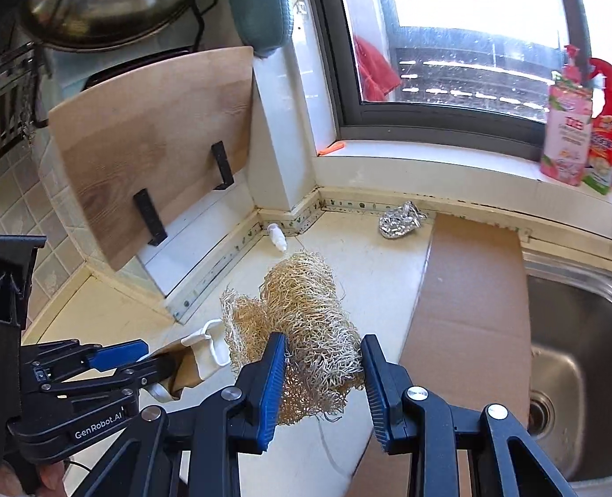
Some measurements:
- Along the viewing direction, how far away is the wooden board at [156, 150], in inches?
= 14.5
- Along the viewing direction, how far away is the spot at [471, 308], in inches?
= 14.9
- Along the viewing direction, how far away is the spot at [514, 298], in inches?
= 14.6
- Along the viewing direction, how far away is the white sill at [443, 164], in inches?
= 19.9
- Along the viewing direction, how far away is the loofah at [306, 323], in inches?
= 4.9
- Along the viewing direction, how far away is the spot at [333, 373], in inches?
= 4.3
